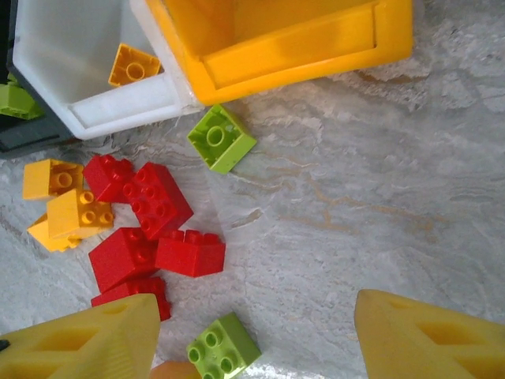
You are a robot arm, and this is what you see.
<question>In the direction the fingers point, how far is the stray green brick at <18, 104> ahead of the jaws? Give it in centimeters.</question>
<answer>20.0</answer>
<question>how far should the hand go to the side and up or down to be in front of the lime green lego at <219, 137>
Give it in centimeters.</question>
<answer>left: 2.3, then up: 1.6</answer>
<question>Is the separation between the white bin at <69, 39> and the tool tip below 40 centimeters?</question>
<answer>Yes.</answer>
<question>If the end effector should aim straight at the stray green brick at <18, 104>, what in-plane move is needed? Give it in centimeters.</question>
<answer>left: 20.3, then up: 2.6</answer>
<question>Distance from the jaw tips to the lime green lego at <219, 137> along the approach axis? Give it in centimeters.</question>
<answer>12.8</answer>
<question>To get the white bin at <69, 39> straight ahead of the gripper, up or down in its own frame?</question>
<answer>up</answer>
